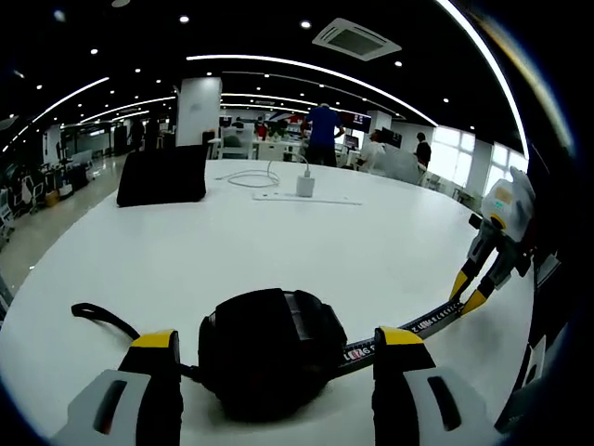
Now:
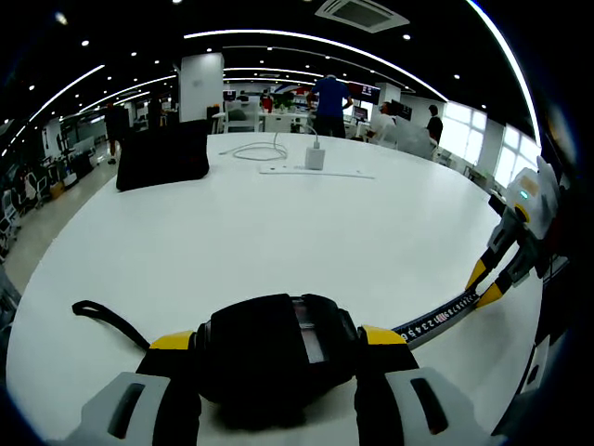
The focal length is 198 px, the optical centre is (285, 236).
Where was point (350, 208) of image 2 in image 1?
[338, 232]
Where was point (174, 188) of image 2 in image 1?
[172, 208]
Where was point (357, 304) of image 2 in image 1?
[344, 315]
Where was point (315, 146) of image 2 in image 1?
[305, 174]
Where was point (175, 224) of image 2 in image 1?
[174, 241]
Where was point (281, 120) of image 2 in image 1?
[274, 148]
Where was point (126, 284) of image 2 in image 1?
[125, 292]
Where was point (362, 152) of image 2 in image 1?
[352, 180]
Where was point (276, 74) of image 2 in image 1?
[271, 102]
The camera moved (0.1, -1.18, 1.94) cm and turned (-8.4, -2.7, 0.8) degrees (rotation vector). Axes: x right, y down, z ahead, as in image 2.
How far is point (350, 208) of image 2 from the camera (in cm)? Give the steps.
Match in image 1: (338, 232)
Lens distortion: small
Without the rotation = (338, 232) rotated by (8.4, 2.7, -0.8) degrees = (349, 202)
Disparity in y = 202 - 208 = -6 px, too small to triangulate
Depth by eye ≈ 31.9 cm
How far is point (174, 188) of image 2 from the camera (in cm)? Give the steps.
Match in image 1: (172, 208)
Lens distortion: too large to triangulate
Depth by eye ≈ 34.2 cm
